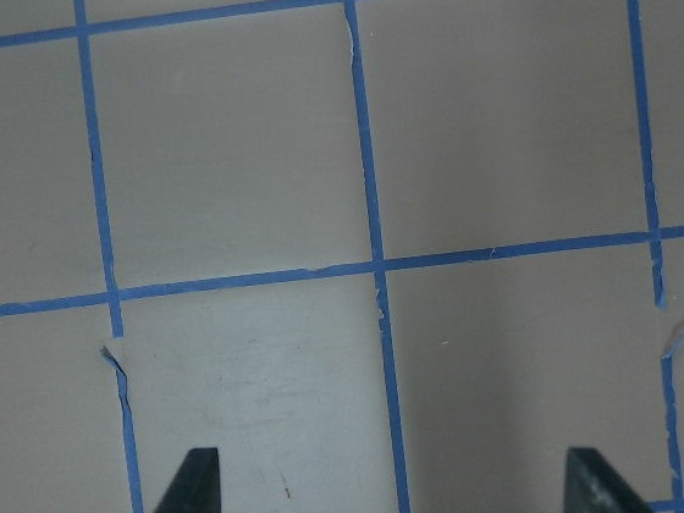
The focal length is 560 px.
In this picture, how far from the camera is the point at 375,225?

approximately 500 mm

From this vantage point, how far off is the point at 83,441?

approximately 518 mm

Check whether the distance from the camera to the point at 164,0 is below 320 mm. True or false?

false

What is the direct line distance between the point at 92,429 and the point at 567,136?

approximately 500 mm

